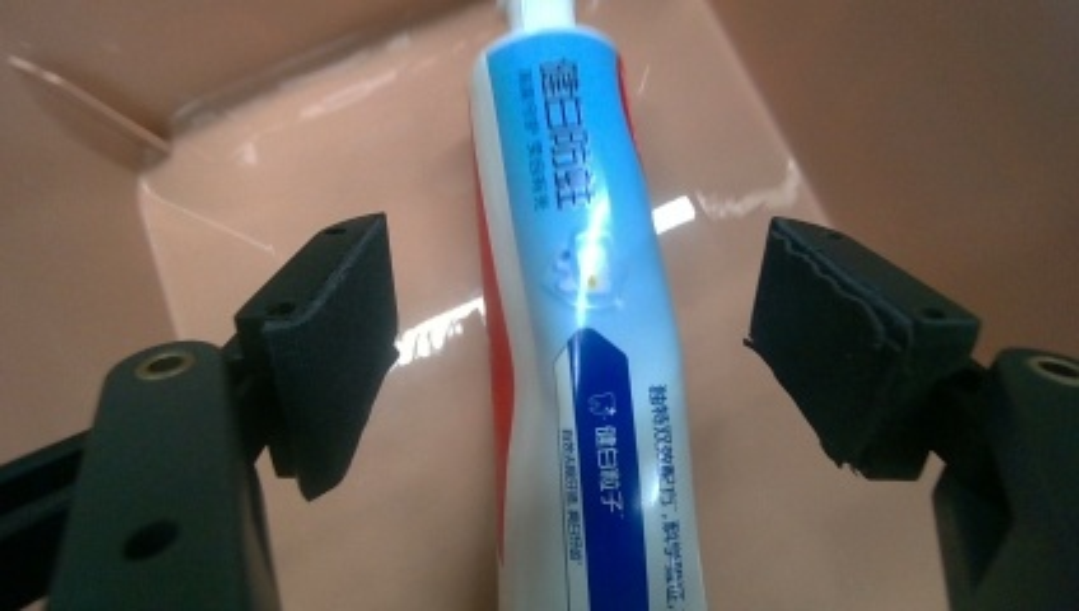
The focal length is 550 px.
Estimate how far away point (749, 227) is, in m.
0.148
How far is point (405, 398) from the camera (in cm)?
14.3
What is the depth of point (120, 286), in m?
0.140
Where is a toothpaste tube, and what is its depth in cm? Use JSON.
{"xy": [573, 316], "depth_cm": 10.3}
